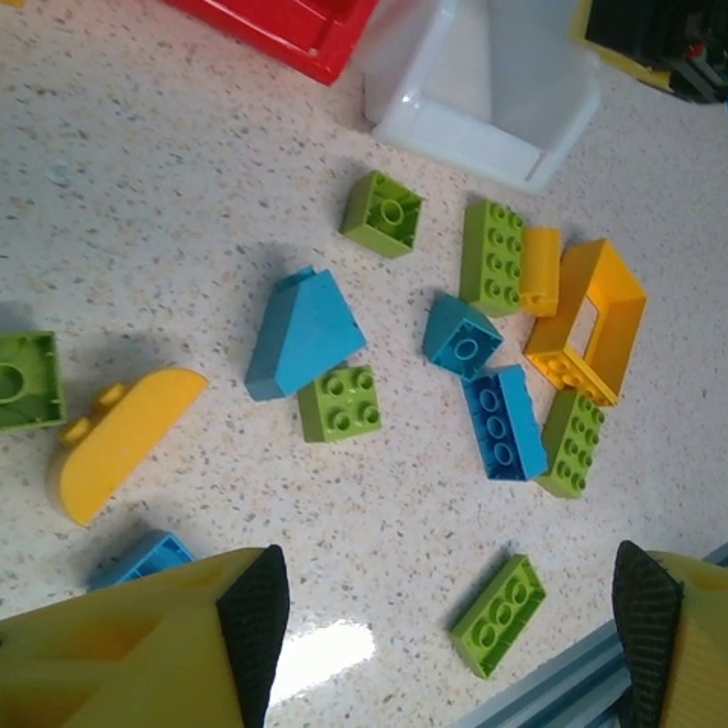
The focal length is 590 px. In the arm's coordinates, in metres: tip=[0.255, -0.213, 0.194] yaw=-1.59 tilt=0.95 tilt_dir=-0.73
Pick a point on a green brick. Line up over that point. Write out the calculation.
Green brick: pixel (5, 381)
Where the gripper would land: (138, 514)
Offset right in the picture ≈ -0.049 m
Offset up in the picture ≈ 0.045 m
Picture right, in the arm's axes = (cos(yaw), sin(yaw)) = (cos(-1.59), sin(-1.59)) = (-0.019, -1.000)
Picture up, in the arm's axes = (-sin(yaw), cos(yaw)) = (1.000, -0.019)
Move = offset right × picture right + offset up × picture up = -0.049 × (-0.019, -1.000) + 0.045 × (1.000, -0.019) = (0.046, 0.048) m
New position = tip + move = (0.255, -0.213) + (0.046, 0.048) = (0.301, -0.165) m
Length of the move = √(0.046² + 0.048²) = 0.066 m
Already lined up (within 0.02 m)? 0.066 ≥ 0.02, so no
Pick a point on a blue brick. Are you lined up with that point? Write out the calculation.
Blue brick: pixel (138, 557)
Where the gripper would land: (138, 514)
Offset right in the picture ≈ -0.004 m
Offset up in the picture ≈ -0.014 m
Picture right, in the arm's axes = (cos(yaw), sin(yaw)) = (cos(-1.59), sin(-1.59)) = (-0.019, -1.000)
Picture up, in the arm's axes = (-sin(yaw), cos(yaw)) = (1.000, -0.019)
Move = offset right × picture right + offset up × picture up = -0.004 × (-0.019, -1.000) + (-0.014) × (1.000, -0.019) = (-0.014, 0.004) m
New position = tip + move = (0.255, -0.213) + (-0.014, 0.004) = (0.241, -0.209) m
Length of the move = √((-0.014)² + 0.004²) = 0.015 m
Lined up (within 0.02 m)? 0.015 < 0.02, so yes
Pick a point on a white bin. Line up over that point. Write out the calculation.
White bin: pixel (483, 84)
Where the gripper would land: (138, 514)
Offset right in the picture ≈ 0.181 m
Offset up in the picture ≈ 0.271 m
Picture right, in the arm's axes = (cos(yaw), sin(yaw)) = (cos(-1.59), sin(-1.59)) = (-0.019, -1.000)
Picture up, in the arm's axes = (-sin(yaw), cos(yaw)) = (1.000, -0.019)
Move = offset right × picture right + offset up × picture up = 0.181 × (-0.019, -1.000) + 0.271 × (1.000, -0.019) = (0.268, -0.186) m
New position = tip + move = (0.255, -0.213) + (0.268, -0.186) = (0.523, -0.399) m
Length of the move = √(0.268² + (-0.186)²) = 0.326 m
Already lined up (within 0.02 m)? 0.326 ≥ 0.02, so no
